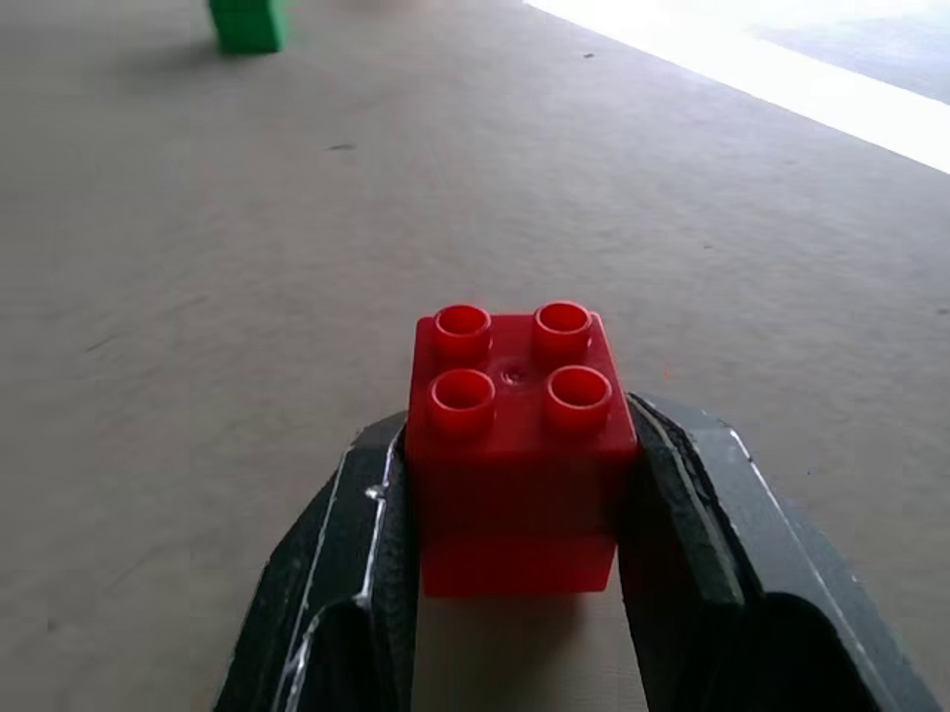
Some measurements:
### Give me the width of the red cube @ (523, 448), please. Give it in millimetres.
Approx. 30 millimetres

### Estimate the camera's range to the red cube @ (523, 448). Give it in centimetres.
Approx. 7.6 centimetres

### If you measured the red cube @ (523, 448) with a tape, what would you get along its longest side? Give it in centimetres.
Approx. 4.5 centimetres

